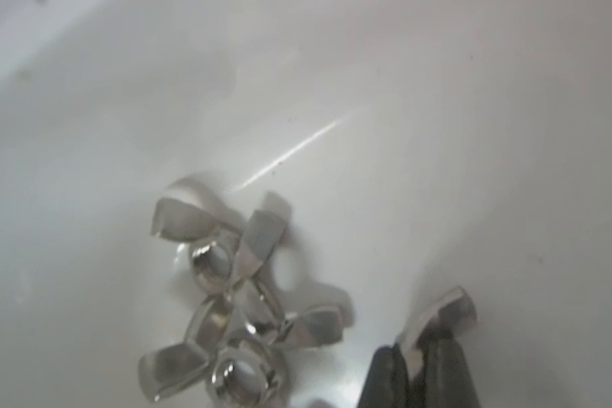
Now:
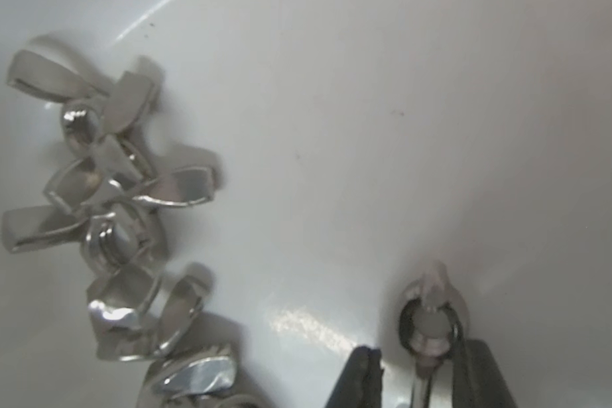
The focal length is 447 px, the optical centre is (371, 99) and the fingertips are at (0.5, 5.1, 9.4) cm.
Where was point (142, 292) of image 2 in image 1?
out of view
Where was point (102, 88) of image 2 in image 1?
[232, 225]
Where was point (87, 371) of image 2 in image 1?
out of view
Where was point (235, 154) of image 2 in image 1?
[363, 291]
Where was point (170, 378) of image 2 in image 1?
out of view
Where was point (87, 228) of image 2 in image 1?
[213, 366]
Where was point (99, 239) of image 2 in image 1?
[223, 376]
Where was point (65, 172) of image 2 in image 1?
[201, 317]
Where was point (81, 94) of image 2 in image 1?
[211, 232]
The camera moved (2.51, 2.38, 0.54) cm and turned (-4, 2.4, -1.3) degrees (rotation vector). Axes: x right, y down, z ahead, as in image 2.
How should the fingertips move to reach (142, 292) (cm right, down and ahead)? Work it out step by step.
Same point in image 1: out of view, so can't triangulate
Depth by eye ≈ 10.7 cm
Right of the camera ≈ -5.5 cm
Down from the camera ≈ 4.3 cm
From the fingertips = (right, down, depth) − fingertips = (-5.5, 4.3, 10.7) − (0.5, 5.1, 9.4) = (-6.0, -0.8, 1.3) cm
Between the fingers? no
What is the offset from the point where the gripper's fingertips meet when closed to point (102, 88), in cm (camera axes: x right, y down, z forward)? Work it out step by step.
Same point in image 1: (232, 225)
Lens distortion: small
Corrected for the turn = (232, 225) rotated by (4, -2.4, 1.3) degrees = (211, 190)
Shift in x = 211 − 102 = 109 px
Pixels from centre = 211 − 371 = -160 px
Depth = (focal length × move right − pixels from centre × move ahead) / shift = (447 × 2.51 − (-160) × 0.54) / 109 = (1121.97 − (-86.4)) / 109 = 1208.37 / 109 = 11.1 cm
Right of the camera = (x − centre x) × depth / focal length = (102 − 371) × 11.1 / 447 = -6.7 cm
Down from the camera = (y − centre y) × depth / focal length = (88 − 99) × 11.1 / 447 = -0.3 cm
From the fingertips = (right, down, depth) − fingertips = (-6.7, -0.3, 11.1) − (0.5, 5.1, 9.4) = (-7.2, -5.4, 1.7) cm
Between the fingers? no
